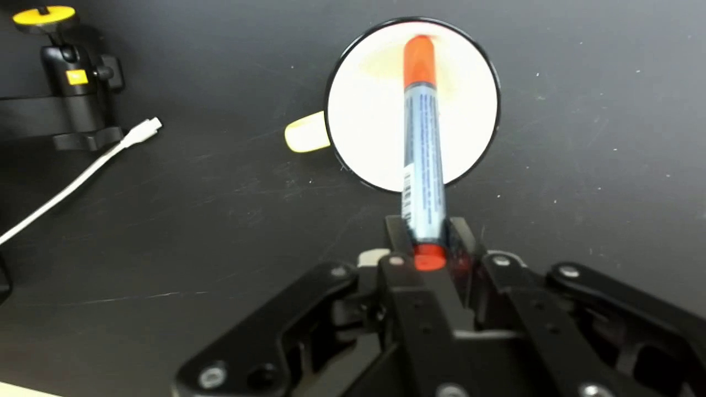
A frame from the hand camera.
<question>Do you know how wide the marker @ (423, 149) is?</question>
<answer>~1.7 centimeters.</answer>
